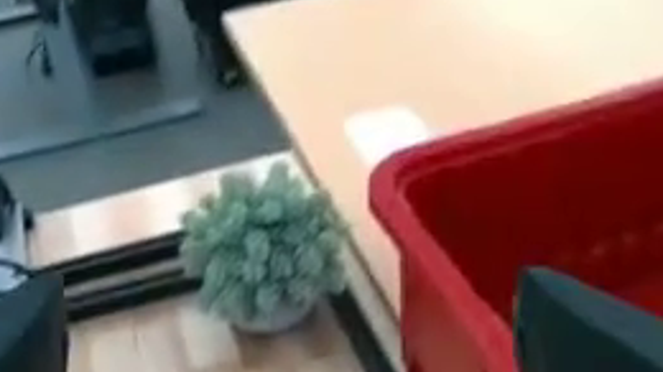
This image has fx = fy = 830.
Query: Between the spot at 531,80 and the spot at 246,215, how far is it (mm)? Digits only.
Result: 496
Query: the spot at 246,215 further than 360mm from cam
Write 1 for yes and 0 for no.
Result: 1
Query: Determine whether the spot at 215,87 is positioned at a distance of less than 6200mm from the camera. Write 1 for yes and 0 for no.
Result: 1
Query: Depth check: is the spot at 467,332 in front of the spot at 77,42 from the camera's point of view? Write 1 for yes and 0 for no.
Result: 1
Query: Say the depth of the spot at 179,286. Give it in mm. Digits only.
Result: 825
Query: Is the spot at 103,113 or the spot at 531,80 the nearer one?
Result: spot at 531,80
